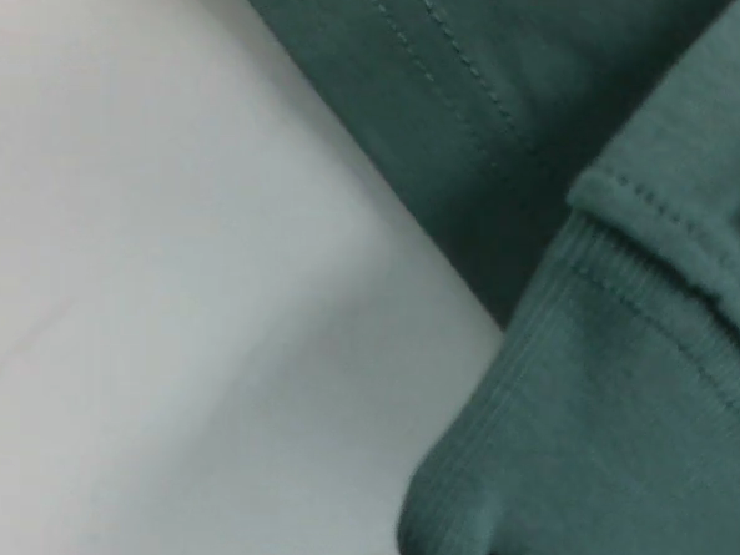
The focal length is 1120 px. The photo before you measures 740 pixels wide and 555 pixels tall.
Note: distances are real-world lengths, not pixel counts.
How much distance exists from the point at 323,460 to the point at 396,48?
6.7cm

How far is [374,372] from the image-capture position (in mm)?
180

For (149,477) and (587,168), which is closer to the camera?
(587,168)

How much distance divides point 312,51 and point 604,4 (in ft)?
0.14

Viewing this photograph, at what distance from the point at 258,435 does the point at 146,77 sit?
5.9 cm

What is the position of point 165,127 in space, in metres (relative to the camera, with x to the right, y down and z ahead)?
(-0.031, -0.022, 0.174)

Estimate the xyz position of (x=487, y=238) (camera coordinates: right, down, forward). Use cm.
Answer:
(1.8, -0.6, 17.1)

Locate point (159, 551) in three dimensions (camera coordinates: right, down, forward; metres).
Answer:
(-0.036, 0.047, 0.193)

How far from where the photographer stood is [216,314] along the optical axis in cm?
18.1

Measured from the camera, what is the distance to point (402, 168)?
0.558ft

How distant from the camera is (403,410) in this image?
0.594 feet

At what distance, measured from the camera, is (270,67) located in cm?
17.0

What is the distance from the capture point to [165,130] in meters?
0.17

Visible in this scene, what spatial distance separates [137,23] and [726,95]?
85mm

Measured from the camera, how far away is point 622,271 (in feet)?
0.51

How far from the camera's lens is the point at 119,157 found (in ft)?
0.58

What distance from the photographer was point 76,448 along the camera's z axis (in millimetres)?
190

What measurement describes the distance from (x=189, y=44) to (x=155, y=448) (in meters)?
0.07

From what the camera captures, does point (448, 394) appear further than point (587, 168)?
Yes

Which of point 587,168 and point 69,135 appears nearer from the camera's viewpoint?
point 587,168

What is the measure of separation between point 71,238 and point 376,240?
0.157 feet
